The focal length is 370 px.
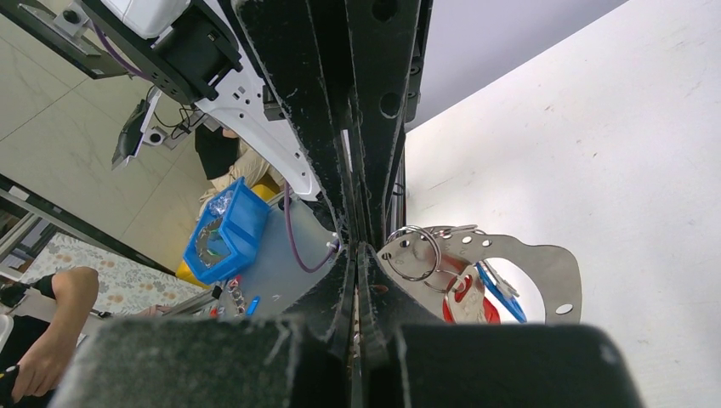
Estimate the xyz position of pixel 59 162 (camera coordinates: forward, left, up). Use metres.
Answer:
(2.266, 1.884, 0.277)

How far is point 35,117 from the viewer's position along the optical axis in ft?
7.281

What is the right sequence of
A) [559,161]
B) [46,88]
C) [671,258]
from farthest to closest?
[46,88] > [559,161] > [671,258]

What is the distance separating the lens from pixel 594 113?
0.478 metres

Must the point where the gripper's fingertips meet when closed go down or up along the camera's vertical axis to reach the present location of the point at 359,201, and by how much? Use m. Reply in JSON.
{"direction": "up", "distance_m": 0.020}

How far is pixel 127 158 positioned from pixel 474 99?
68.4 centimetres

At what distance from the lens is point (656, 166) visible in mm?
380

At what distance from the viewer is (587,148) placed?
45.1 cm

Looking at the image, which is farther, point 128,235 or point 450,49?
point 128,235

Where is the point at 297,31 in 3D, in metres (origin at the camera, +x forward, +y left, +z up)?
(0.109, 0.019, 0.052)

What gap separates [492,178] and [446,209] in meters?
0.079

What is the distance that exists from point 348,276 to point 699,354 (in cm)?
31.7

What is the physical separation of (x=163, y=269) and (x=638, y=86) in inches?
110.85

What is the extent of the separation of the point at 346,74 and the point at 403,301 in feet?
0.270

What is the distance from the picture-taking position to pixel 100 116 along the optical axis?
8.107ft

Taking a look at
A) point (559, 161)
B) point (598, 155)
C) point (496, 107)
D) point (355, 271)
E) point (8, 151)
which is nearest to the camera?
point (355, 271)

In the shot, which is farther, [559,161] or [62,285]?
[62,285]

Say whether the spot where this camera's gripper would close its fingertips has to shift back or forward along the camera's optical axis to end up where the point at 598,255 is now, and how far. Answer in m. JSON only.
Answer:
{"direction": "forward", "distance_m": 0.214}

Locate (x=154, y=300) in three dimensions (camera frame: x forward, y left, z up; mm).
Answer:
(2348, 1332, -602)

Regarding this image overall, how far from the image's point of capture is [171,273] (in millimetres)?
2608

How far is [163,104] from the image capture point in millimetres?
871

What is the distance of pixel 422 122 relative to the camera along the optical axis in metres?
0.806

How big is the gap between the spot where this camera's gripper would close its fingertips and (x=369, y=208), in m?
0.018

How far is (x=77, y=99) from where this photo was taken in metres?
2.393

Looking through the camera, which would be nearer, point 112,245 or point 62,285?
point 62,285

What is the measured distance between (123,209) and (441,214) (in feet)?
8.549

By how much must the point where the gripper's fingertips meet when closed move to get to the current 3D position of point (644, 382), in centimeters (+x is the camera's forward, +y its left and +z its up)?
(13.1, -22.0, -11.7)
